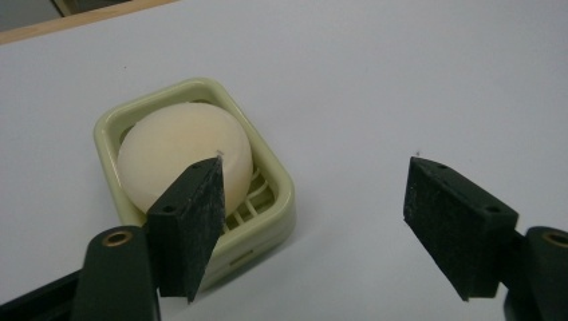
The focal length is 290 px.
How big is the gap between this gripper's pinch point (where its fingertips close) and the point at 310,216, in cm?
7.2

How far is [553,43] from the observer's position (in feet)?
0.94

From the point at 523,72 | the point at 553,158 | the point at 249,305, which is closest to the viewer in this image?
the point at 249,305

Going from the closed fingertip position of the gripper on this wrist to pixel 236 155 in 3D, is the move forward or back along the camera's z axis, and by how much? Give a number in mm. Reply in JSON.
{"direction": "forward", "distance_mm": 37}

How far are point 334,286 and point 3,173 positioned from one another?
22.9cm

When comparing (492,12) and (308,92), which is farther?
(492,12)

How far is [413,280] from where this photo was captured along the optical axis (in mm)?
158

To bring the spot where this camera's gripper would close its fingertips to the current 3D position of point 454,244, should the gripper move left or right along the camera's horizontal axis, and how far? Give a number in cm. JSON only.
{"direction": "right", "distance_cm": 3.6}

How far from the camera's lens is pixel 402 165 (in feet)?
0.66

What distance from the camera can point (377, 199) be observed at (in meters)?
0.19

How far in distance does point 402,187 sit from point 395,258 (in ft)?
0.16

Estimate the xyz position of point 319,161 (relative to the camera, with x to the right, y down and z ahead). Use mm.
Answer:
(25, 0, 203)

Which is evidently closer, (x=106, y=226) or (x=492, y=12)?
(x=106, y=226)

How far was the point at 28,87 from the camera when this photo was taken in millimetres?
242

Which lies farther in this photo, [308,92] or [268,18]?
[268,18]

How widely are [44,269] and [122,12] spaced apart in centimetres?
27.6

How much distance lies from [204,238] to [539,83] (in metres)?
0.31

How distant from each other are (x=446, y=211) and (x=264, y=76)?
7.97 inches

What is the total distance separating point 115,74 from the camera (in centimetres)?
25.3

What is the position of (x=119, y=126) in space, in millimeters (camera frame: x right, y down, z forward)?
(-105, -22, 185)

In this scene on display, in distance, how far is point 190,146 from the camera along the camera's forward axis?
149mm

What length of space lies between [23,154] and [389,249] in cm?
25.5

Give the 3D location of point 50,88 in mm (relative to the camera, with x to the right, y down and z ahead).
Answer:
(-196, -60, 242)

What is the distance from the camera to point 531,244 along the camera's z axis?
63 millimetres

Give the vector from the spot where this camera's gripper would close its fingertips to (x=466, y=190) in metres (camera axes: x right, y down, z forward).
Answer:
(0.039, 0.001, -0.037)

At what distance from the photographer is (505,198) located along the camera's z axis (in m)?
0.19

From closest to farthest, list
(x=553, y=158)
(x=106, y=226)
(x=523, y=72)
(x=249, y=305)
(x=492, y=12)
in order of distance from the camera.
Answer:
(x=249, y=305) → (x=106, y=226) → (x=553, y=158) → (x=523, y=72) → (x=492, y=12)
